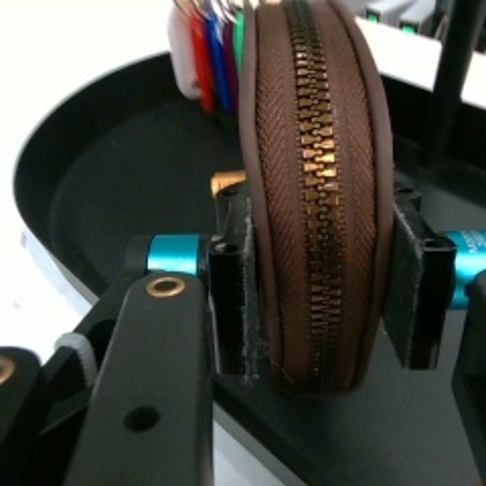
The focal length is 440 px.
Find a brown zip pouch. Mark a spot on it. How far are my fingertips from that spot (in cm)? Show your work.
Where the fingertips would meet: pixel (313, 268), depth: about 11.2 cm
Brown zip pouch: pixel (316, 136), depth: about 8.7 cm
Ahead = object depth - fingertip depth = 8.7 - 11.2 = -2.5 cm
Right of the fingertips: about -0.1 cm
Down from the fingertips: about -2.8 cm
Total distance = sqrt(ahead^2 + right^2 + down^2) = sqrt((-2.5)^2 + (-0.1)^2 + (-2.8)^2) = 3.8 cm
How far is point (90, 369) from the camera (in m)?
0.07
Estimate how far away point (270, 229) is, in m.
0.09
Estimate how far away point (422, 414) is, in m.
0.13
